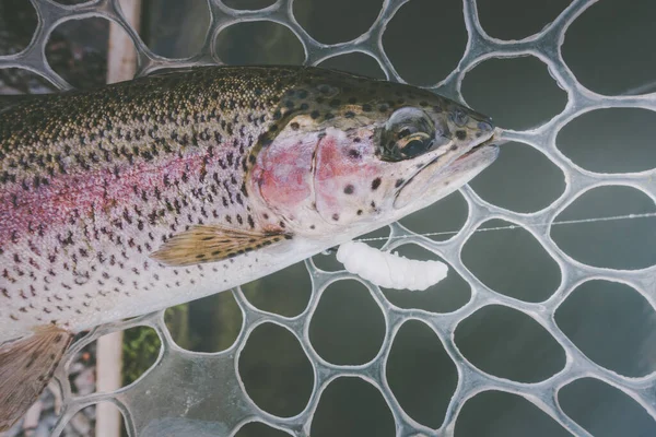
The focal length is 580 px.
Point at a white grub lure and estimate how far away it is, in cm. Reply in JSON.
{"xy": [389, 268], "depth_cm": 16.9}
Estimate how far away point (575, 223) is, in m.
0.22
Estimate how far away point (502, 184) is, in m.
0.22
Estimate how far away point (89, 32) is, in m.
0.22
